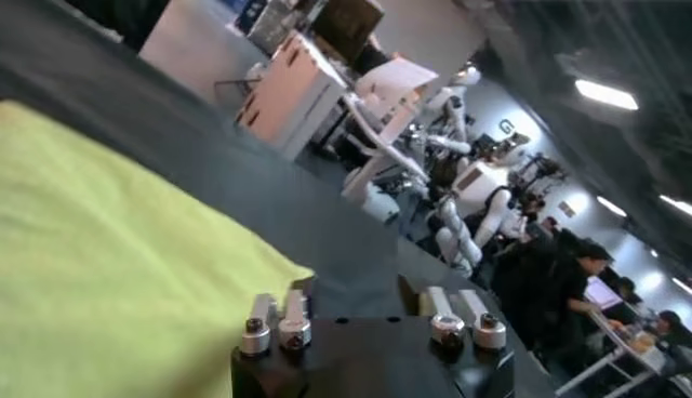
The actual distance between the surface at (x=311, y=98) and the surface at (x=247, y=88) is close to 2.77 metres.
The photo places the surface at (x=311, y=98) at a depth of 1.15 metres.
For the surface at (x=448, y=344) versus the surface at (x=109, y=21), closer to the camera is the surface at (x=448, y=344).
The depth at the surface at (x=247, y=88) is 3.63 metres.
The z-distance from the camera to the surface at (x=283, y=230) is 0.41 metres.
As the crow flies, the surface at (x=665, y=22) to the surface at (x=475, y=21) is 3.61 metres.
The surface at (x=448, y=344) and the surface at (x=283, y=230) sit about 0.28 metres from each other.
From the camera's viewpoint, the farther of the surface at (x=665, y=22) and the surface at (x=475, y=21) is the surface at (x=475, y=21).
